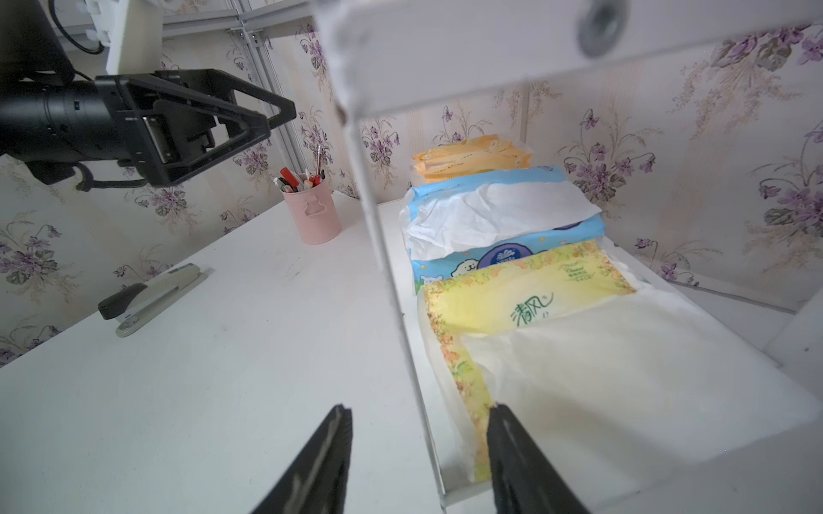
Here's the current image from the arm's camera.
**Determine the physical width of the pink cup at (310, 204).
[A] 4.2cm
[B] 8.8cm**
[B] 8.8cm

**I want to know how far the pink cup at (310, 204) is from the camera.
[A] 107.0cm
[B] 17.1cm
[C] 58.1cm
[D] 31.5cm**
[C] 58.1cm

